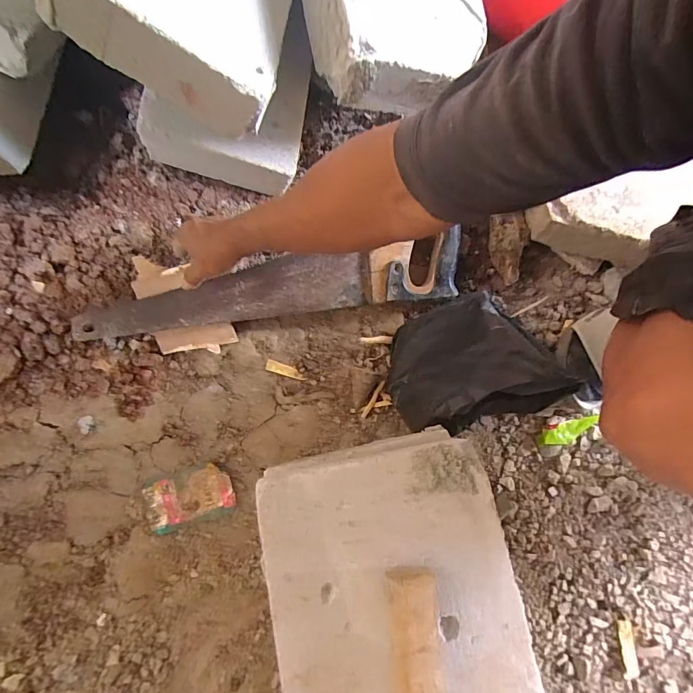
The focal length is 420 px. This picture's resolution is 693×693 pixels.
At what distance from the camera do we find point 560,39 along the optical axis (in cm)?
18.9

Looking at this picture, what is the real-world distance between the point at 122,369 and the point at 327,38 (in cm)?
46.4

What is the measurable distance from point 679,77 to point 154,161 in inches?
22.64

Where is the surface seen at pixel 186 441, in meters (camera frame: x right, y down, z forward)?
(-0.220, 0.130, 0.575)

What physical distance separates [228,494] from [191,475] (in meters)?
0.056

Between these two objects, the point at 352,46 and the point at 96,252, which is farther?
the point at 96,252

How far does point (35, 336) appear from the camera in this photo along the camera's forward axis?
20.65 inches

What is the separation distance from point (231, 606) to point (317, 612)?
0.273 m

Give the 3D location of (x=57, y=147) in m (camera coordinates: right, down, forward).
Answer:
(-0.401, -0.276, 0.580)

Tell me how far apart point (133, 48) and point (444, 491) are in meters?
0.481

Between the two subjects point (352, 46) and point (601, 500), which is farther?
point (601, 500)

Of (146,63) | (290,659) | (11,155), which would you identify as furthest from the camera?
(11,155)

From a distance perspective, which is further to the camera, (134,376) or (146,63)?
(134,376)

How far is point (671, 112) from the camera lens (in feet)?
0.556

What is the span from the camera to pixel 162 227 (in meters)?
0.558

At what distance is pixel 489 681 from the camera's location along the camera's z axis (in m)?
0.319

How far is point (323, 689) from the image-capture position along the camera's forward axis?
0.321m

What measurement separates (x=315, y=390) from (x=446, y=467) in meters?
0.277

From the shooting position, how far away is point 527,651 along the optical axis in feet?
1.066

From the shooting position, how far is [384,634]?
32.6 cm

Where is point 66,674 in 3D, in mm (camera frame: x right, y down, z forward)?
(-353, 414, 527)

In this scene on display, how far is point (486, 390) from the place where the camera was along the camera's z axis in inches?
18.23

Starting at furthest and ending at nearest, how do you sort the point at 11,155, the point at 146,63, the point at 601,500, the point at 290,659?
1. the point at 601,500
2. the point at 11,155
3. the point at 146,63
4. the point at 290,659
